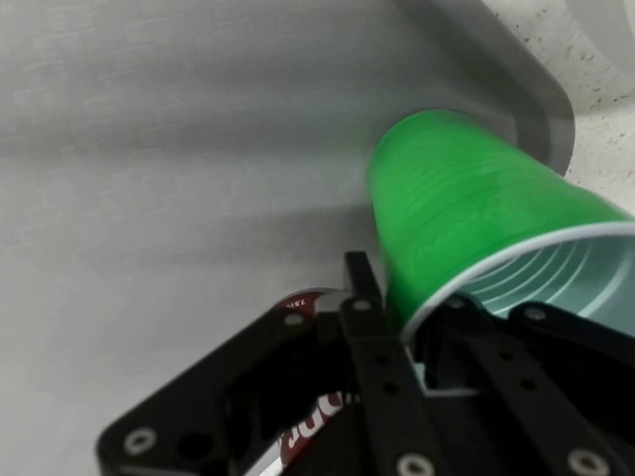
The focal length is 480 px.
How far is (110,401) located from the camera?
288 mm

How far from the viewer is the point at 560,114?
22.4cm

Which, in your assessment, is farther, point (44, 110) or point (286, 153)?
point (286, 153)

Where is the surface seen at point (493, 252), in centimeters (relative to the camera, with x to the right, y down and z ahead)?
(4.2, 0.4, 11.9)

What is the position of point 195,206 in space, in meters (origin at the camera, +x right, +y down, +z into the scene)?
(-0.057, -0.015, 0.223)

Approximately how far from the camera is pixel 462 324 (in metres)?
0.117

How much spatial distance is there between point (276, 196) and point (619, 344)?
0.504ft

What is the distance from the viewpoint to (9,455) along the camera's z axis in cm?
29.7

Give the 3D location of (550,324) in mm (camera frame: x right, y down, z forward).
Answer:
(55, 20, 117)

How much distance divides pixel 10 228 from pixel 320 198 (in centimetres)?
14.1

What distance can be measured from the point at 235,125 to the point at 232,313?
11.1 centimetres

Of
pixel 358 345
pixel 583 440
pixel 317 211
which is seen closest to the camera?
pixel 583 440

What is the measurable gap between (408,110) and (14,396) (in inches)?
10.37

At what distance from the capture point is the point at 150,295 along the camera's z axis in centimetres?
24.7

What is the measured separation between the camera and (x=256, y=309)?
270 mm

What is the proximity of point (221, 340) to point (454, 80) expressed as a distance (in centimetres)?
18.5

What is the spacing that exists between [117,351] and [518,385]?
0.762 ft

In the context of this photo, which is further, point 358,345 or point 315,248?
point 315,248

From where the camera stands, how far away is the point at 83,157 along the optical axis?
0.644ft

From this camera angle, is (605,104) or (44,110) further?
(605,104)

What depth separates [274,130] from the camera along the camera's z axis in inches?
8.25

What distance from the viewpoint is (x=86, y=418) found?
11.52 inches

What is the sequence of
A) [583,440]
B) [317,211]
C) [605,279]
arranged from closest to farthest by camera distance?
[583,440], [605,279], [317,211]
